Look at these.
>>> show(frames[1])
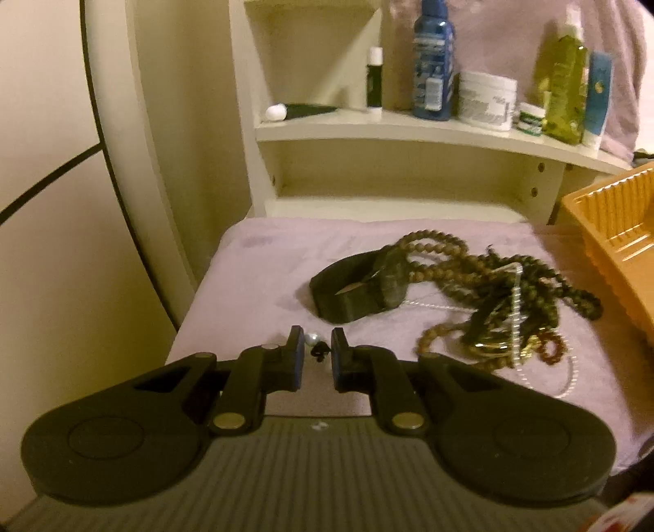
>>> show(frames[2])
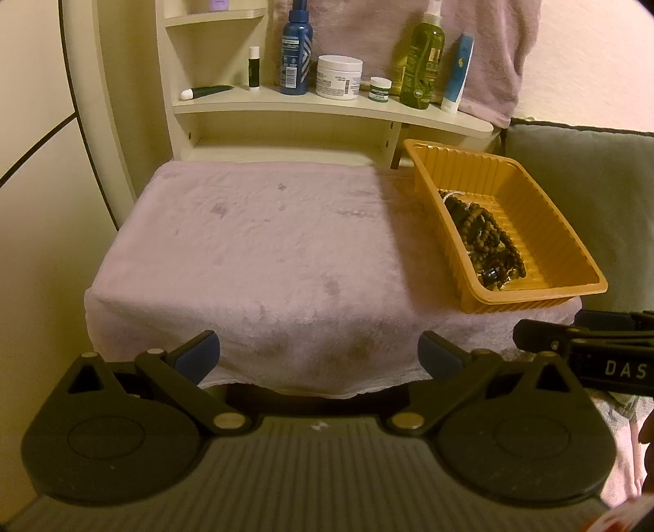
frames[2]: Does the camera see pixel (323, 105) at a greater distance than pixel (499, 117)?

no

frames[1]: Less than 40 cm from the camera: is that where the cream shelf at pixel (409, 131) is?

yes

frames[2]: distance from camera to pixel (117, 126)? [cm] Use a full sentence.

Pixel (117, 126) appears at a camera distance of 42 cm.

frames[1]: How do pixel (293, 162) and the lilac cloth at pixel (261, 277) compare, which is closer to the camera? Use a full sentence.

Between the lilac cloth at pixel (261, 277) and pixel (293, 162), the nearer to the camera turns out to be the lilac cloth at pixel (261, 277).

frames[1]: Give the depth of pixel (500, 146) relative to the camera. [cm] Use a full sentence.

The estimated depth of pixel (500, 146) from the camera is 24 cm.

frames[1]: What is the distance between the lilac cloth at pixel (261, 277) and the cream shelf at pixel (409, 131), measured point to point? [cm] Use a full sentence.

Between the lilac cloth at pixel (261, 277) and the cream shelf at pixel (409, 131), the distance is 17 cm.

